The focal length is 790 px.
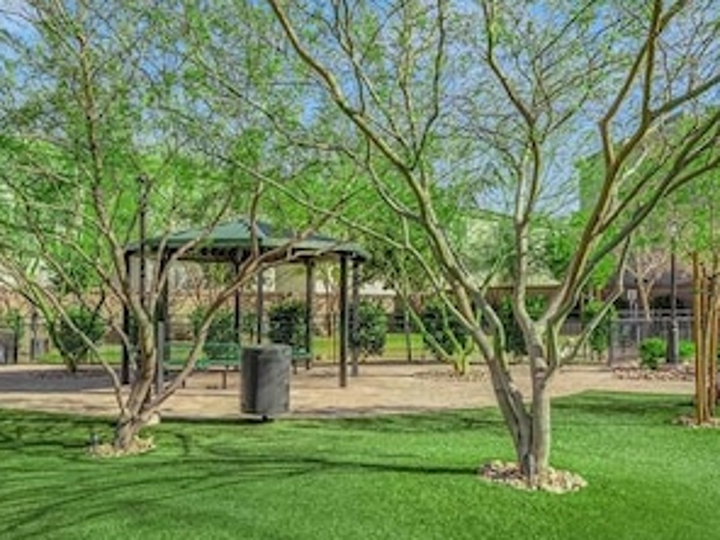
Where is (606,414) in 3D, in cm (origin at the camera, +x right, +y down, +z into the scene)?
(359, 213, 1162)

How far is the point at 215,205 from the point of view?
35.7ft

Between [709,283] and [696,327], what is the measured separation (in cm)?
352

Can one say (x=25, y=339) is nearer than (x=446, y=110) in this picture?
No

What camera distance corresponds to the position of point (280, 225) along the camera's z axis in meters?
13.2

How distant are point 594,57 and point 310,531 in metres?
5.06

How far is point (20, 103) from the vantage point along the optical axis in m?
8.27

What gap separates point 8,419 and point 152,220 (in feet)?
12.5

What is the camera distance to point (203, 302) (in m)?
23.9

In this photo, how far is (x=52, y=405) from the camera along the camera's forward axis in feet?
43.5

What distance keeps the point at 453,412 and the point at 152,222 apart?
582cm

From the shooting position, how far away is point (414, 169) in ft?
23.7

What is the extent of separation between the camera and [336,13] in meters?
6.75

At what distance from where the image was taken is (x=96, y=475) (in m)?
7.54

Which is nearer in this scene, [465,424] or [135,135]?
[135,135]

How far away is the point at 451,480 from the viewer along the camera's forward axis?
6.68m

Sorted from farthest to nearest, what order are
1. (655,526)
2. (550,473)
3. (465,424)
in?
(465,424) → (550,473) → (655,526)

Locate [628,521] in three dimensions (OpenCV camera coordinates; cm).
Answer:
(196, 185, 579)

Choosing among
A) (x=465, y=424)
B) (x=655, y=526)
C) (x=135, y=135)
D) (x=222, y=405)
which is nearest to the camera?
(x=655, y=526)

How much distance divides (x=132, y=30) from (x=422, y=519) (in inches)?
218

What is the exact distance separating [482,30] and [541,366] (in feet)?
10.7

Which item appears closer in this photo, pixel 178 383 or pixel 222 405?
pixel 178 383

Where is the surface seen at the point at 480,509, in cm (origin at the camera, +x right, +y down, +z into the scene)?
(89, 180, 589)
